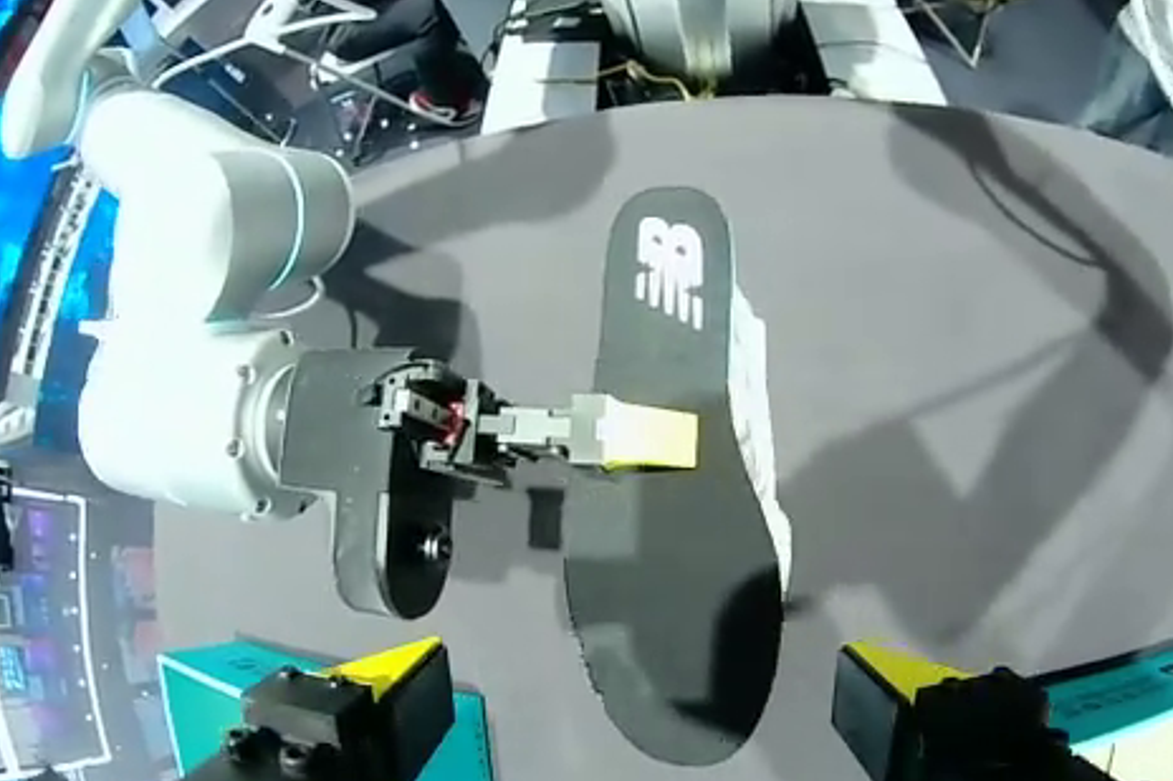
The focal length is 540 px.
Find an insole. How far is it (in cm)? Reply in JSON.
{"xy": [671, 554], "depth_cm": 21.2}
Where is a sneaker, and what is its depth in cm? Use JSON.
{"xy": [451, 117], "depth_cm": 135.0}
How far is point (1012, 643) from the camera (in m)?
0.38
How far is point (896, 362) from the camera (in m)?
0.43
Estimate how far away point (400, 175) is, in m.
0.54
